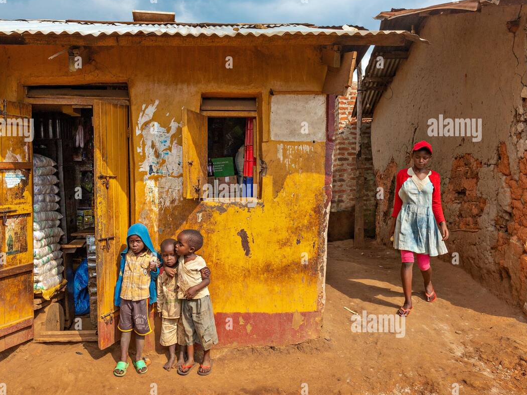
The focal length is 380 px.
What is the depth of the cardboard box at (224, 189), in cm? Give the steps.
Endpoints: (203, 188), (241, 187)
Actual size ≈ 44.0 cm
Size in pixels = √((241 - 203)² + (188 - 187)²) = 38 px
Depth = focal length × actual size / size in pixels = 380 × 44.0 / 38 = 440.0 cm
